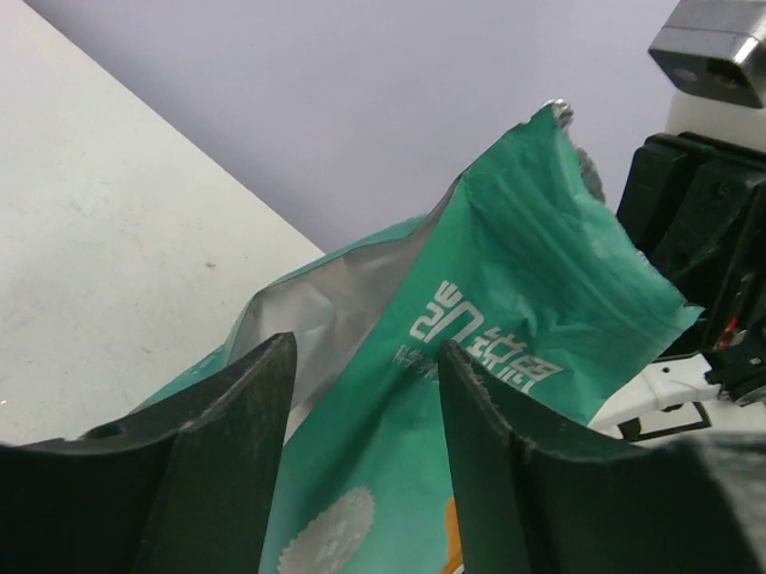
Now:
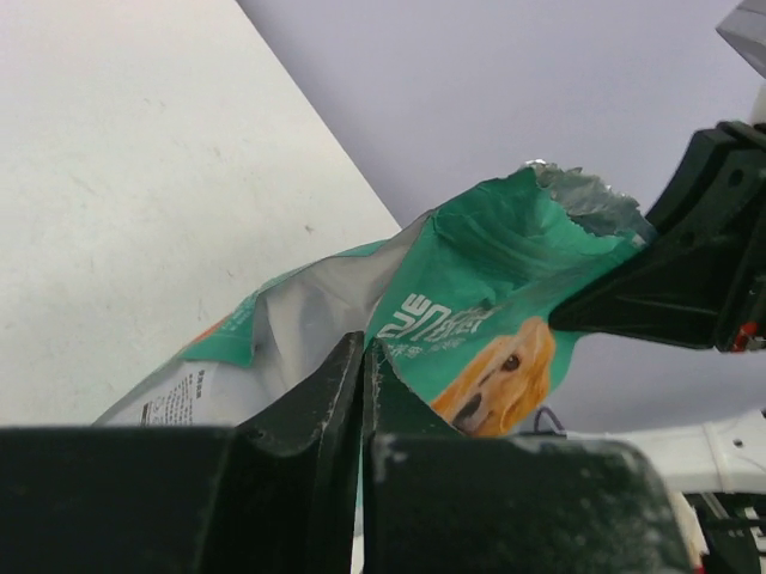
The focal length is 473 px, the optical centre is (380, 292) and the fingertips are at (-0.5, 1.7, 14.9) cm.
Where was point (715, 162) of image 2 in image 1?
[679, 178]
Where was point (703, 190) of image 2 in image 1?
[674, 208]
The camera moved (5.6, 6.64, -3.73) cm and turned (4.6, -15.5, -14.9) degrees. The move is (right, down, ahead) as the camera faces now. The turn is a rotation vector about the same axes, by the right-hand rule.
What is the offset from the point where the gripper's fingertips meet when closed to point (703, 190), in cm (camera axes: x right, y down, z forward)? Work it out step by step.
Same point in image 1: (674, 208)
Lens distortion: small
With the camera's turn undone = (674, 208) rotated by (-4.6, 15.5, 14.9) degrees = (901, 347)
Parallax in x = 901 − 703 = 198 px
Pixels from centre = 901 − 380 = 521 px
Depth = (focal length × move right − pixels from centre × move ahead) ÷ parallax = (473 × 5.6 − 521 × (-3.73)) ÷ 198 = (2648.8 − (-1943.33)) ÷ 198 = 4592.13 ÷ 198 = 23.2 cm
Right of the camera ≈ 16.1 cm
Down from the camera ≈ -5.1 cm
From the fingertips = (right, down, depth) − fingertips = (16.1, -5.1, 23.2) − (-0.5, 1.7, 14.9) = (16.6, -6.8, 8.3) cm
Between the fingers? no
